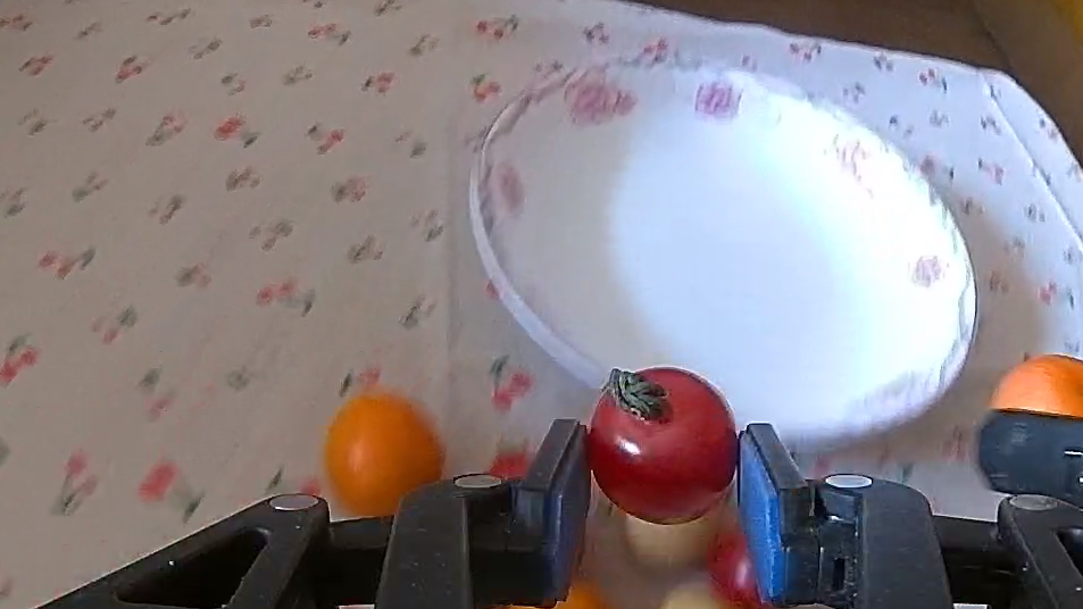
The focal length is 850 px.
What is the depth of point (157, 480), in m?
0.20
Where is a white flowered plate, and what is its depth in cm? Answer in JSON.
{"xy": [718, 225], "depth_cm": 33.2}
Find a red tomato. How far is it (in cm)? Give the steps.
Location: (661, 431)
Edge pixels: (662, 368), (662, 523)
Apparent size = 523 - 368 = 155 px
Actual size: about 2.8 cm
Depth = focal length * actual size / apparent size = 850 * 2.8 / 155 = 15.4 cm
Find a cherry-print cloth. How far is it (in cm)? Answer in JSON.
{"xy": [81, 313], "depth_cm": 22.5}
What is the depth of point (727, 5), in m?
0.97
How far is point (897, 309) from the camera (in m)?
0.31
